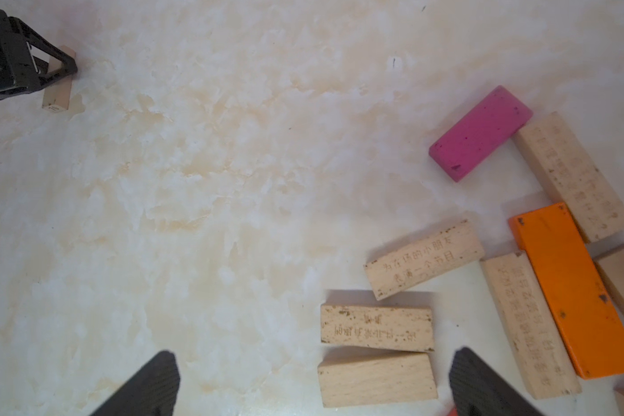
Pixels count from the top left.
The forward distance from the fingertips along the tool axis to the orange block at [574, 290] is seven centimetres.
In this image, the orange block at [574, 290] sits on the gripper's right.
